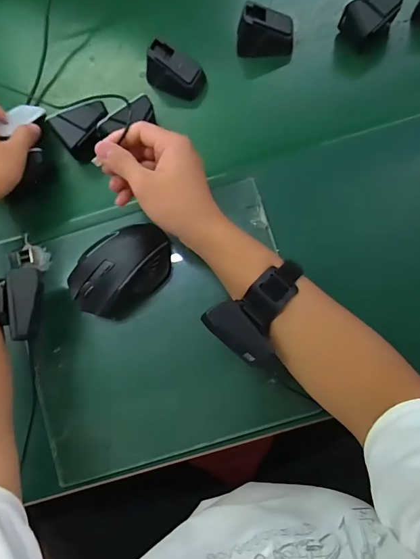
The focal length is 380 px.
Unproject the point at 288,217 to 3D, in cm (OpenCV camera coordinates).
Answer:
(17.2, -13.1, 83.9)

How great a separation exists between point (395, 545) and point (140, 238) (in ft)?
1.153

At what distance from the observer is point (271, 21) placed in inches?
18.88

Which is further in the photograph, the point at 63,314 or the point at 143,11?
the point at 143,11

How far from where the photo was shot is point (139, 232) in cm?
42.0

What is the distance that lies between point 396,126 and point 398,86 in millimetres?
96

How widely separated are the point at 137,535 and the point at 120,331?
0.312m

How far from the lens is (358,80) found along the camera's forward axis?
19.39 inches

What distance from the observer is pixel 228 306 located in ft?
1.129

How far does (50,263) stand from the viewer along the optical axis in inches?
17.95

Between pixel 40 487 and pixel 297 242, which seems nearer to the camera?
pixel 40 487

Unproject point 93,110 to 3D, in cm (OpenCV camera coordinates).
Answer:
(-13.1, -19.0, 47.4)

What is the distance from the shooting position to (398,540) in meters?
0.241

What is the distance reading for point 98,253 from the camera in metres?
0.408

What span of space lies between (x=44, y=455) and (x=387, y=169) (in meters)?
0.638

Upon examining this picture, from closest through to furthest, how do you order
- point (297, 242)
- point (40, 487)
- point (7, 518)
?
point (7, 518)
point (40, 487)
point (297, 242)

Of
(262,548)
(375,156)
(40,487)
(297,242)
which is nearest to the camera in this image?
(262,548)

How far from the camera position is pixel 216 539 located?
1.229 feet

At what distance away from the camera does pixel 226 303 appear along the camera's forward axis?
34.4 centimetres

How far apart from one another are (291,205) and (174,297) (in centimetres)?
48.9

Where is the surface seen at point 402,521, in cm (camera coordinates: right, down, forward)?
(13.6, 17.1, 24.2)

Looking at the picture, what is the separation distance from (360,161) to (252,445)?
1.712ft
